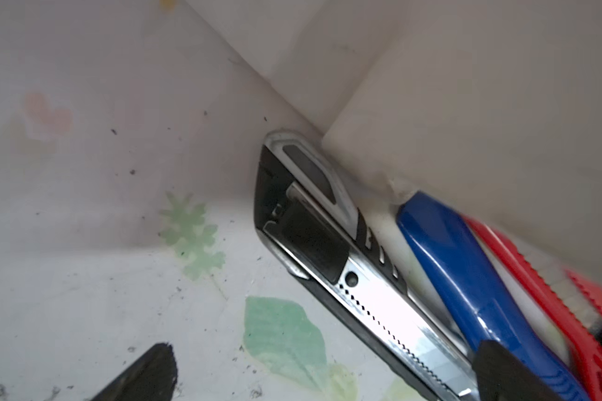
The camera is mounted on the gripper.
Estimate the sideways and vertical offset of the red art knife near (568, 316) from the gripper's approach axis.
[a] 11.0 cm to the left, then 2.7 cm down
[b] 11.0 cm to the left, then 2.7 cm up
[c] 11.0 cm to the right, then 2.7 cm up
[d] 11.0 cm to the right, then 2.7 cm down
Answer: d
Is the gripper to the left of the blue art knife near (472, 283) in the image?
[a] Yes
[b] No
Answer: a
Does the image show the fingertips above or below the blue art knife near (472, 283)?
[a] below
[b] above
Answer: a
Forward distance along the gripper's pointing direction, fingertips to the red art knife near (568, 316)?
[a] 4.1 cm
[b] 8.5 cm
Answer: a
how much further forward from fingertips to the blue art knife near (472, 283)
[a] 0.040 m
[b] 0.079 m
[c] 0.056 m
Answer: a
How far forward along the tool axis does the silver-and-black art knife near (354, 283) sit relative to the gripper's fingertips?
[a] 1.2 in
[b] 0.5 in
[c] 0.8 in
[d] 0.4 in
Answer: a
